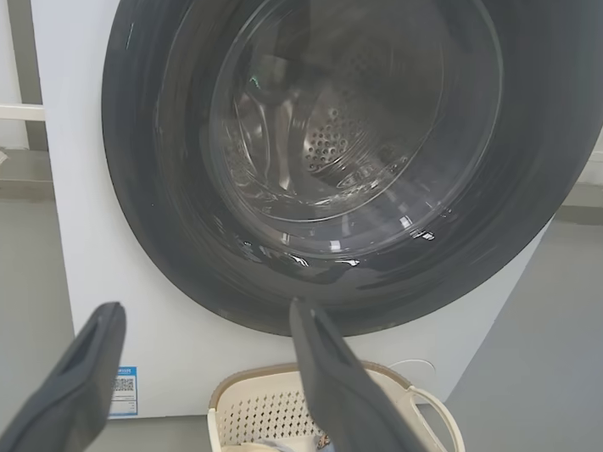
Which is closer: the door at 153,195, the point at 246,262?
the door at 153,195
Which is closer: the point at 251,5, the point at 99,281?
the point at 251,5
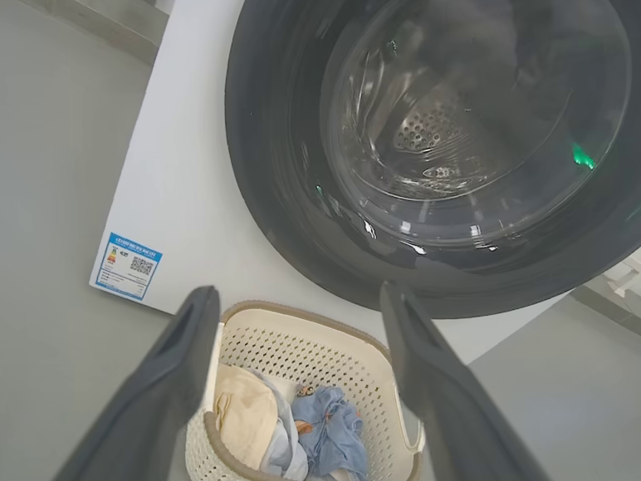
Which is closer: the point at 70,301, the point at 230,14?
the point at 230,14
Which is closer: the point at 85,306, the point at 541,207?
the point at 541,207
